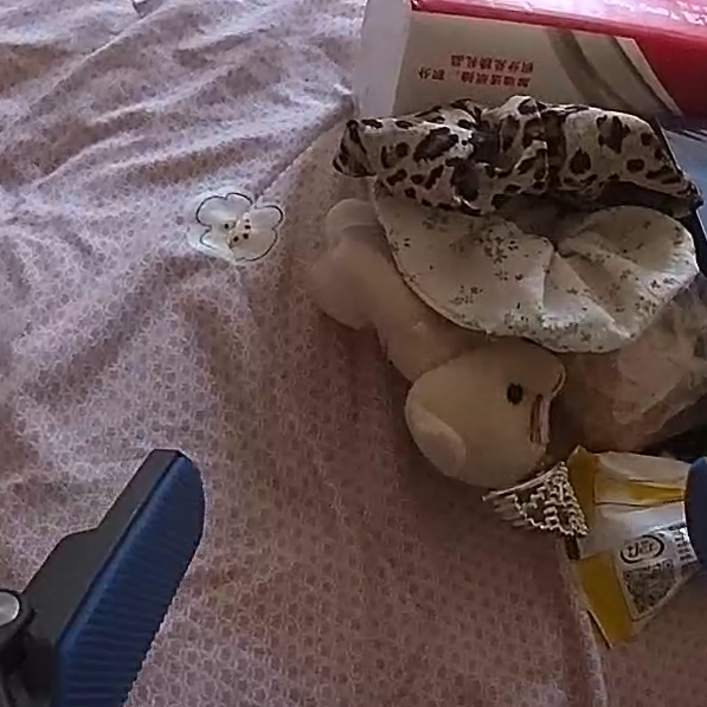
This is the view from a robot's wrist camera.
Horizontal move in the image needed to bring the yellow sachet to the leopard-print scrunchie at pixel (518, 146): left.
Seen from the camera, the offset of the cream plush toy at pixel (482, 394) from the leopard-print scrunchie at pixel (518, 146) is 10 millimeters to the left, 64 millimeters down and 6 millimeters back.
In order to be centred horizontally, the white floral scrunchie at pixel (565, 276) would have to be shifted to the left.
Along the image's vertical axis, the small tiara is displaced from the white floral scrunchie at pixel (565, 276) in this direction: down.
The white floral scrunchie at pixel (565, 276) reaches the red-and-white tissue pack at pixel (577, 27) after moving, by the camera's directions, 12 millimeters to the right, 81 millimeters up and 44 millimeters forward.
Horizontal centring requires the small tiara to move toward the left.
